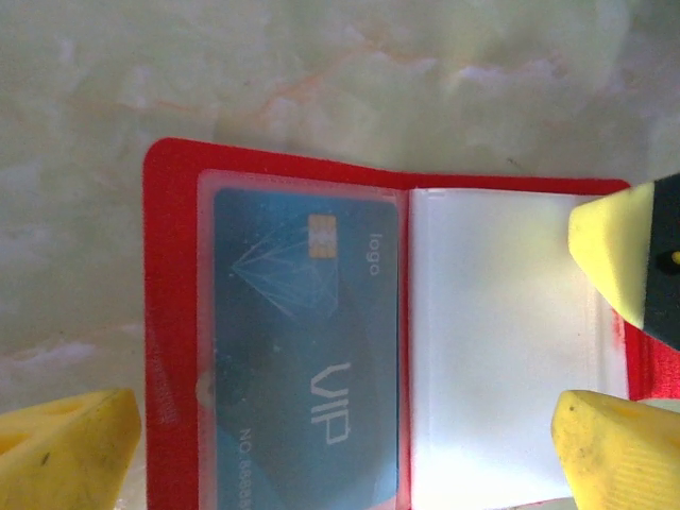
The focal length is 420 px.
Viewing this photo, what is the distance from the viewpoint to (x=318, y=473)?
4.19 inches

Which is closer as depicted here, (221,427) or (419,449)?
(221,427)

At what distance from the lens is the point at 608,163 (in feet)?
0.486

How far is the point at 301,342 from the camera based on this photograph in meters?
0.105

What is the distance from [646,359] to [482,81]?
0.113 metres

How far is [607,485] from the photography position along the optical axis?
0.253 ft

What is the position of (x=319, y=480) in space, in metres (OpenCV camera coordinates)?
(-0.005, 0.058, 0.106)

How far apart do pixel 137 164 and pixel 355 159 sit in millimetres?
63

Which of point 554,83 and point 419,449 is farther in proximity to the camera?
point 554,83

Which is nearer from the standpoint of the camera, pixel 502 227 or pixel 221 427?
pixel 221 427

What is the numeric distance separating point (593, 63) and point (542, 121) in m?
0.031

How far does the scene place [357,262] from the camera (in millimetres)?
114

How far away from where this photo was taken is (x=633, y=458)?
7.0cm

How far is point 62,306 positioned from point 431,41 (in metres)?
0.136

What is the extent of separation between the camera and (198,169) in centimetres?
9.9

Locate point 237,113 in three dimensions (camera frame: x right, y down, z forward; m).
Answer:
(-0.030, -0.041, 0.122)

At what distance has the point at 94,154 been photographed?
114mm

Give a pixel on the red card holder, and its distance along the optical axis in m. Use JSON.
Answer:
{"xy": [170, 266], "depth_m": 0.094}
